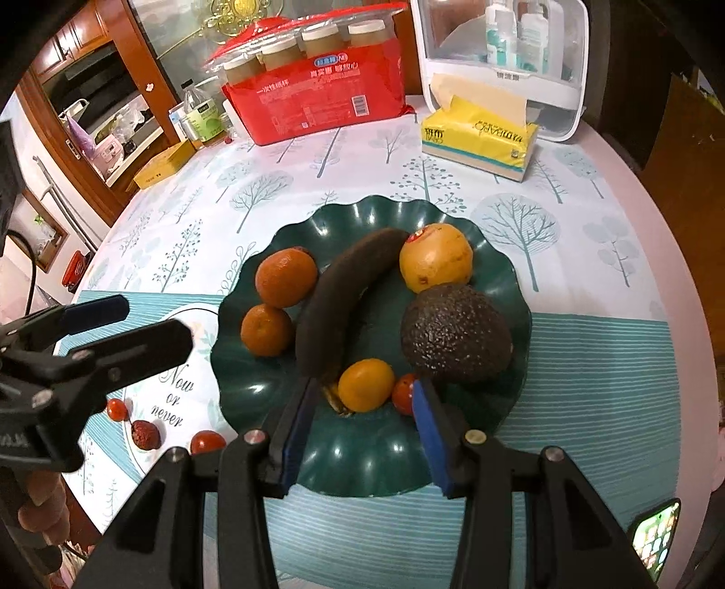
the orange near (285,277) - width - 4.6 cm.
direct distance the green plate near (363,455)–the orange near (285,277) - 12.6 cm.
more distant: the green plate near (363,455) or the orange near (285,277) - The orange.
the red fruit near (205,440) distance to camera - 16.5 cm.
